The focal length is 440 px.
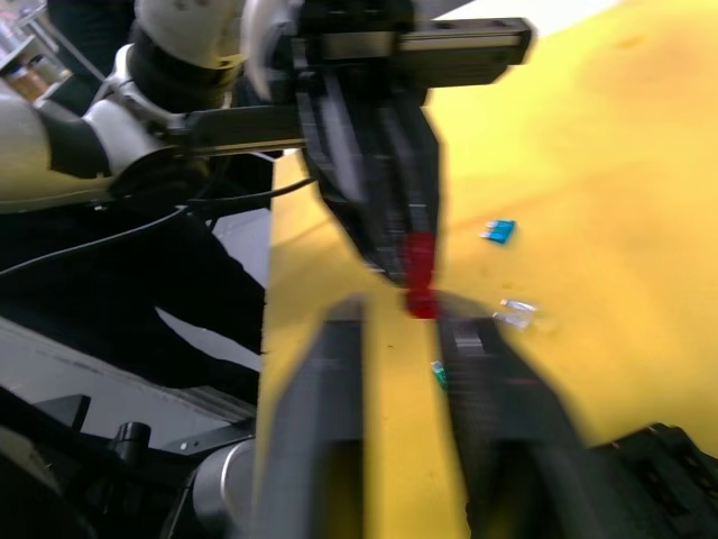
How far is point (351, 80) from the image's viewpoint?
124 millimetres

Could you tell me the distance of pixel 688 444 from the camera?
157 millimetres

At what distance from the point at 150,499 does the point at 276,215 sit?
435mm

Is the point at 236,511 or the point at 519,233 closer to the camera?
the point at 519,233

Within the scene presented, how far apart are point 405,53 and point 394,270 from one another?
3.06 inches

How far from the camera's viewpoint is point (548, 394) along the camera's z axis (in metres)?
0.068

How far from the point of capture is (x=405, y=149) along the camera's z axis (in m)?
0.117

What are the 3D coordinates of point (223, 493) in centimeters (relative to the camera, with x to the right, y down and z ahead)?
(-11.5, 19.4, 36.5)

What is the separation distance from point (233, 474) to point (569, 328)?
31.2cm

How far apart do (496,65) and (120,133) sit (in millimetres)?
214

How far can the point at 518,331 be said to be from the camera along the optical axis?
23.2cm

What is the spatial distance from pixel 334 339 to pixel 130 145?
232mm

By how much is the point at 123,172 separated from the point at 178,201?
0.048m

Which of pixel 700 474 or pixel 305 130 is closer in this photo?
pixel 305 130

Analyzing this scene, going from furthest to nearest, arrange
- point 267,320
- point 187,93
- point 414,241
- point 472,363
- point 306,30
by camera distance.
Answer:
1. point 267,320
2. point 187,93
3. point 306,30
4. point 414,241
5. point 472,363

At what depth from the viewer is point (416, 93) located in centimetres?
12.8

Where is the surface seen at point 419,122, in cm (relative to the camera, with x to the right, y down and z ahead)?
(1.7, -4.0, 12.2)

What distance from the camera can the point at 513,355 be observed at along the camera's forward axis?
0.074 metres

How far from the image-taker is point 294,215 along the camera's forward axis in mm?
392

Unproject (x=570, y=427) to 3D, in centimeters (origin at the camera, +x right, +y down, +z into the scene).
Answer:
(3.2, 2.4, 6.4)

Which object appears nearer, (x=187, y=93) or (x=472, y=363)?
(x=472, y=363)

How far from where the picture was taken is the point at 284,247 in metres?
0.368

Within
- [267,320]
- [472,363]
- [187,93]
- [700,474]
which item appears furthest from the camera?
[267,320]
